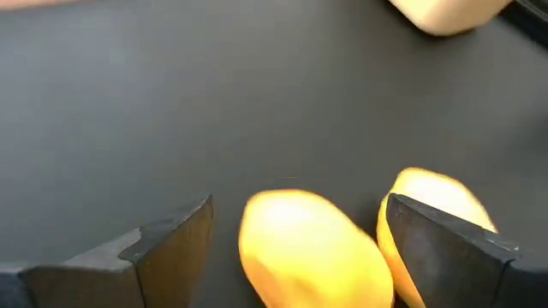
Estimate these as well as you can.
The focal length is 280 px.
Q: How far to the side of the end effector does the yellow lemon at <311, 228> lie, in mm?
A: 5 right
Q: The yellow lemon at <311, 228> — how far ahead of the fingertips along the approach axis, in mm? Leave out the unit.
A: 8
